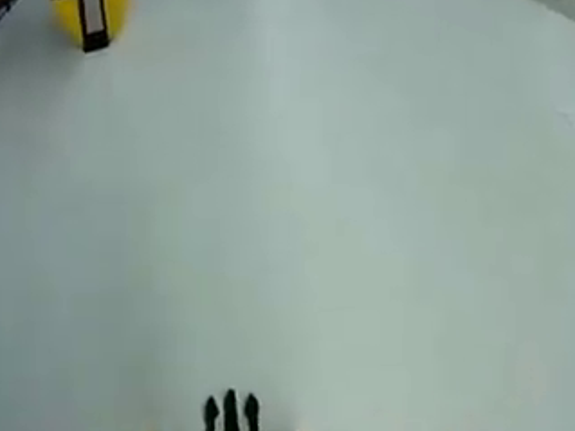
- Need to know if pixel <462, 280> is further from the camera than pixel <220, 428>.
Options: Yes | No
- Yes
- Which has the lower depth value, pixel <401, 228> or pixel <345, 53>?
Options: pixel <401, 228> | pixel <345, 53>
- pixel <401, 228>
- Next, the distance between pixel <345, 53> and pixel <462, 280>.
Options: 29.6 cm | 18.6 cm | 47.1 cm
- 18.6 cm
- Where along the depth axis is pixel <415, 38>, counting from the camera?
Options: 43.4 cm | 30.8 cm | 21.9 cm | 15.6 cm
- 30.8 cm
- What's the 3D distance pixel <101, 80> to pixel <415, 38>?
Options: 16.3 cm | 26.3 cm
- 26.3 cm
